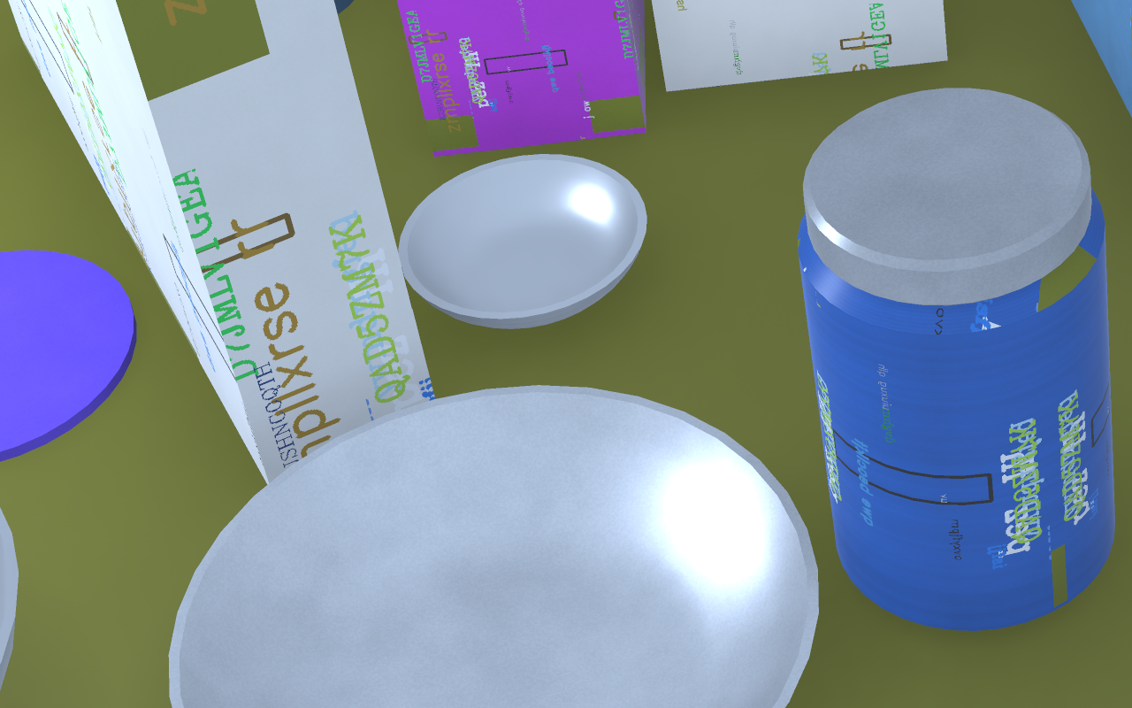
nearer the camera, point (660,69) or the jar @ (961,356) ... the jar @ (961,356)
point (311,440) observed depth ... 859 mm
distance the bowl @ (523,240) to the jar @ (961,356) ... 254 mm
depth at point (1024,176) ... 709 mm
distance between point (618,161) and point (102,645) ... 251 mm
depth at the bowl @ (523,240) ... 929 mm
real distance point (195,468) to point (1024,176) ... 297 mm
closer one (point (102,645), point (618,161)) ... point (102,645)
